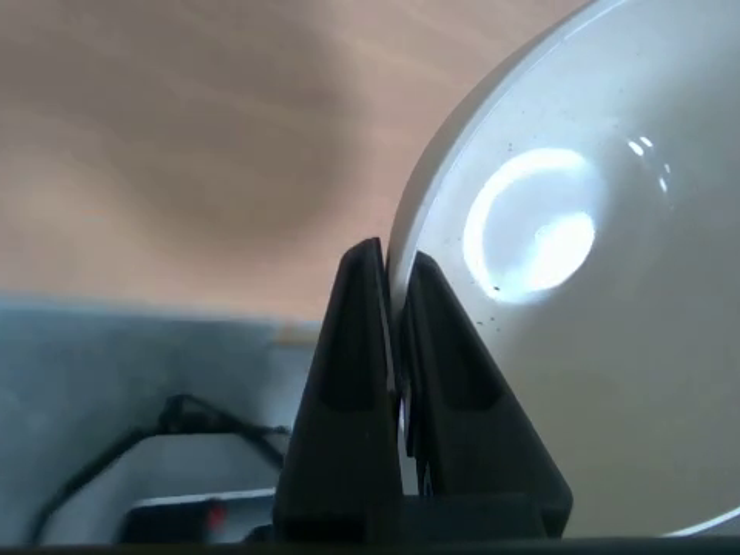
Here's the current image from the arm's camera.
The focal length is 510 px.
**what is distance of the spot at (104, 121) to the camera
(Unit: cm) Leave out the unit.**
18.1

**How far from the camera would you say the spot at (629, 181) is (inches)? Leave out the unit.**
6.1

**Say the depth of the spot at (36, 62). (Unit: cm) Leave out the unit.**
17.1

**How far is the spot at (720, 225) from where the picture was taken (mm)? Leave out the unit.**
152

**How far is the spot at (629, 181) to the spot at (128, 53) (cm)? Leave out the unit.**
18.4

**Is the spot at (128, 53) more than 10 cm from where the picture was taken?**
Yes

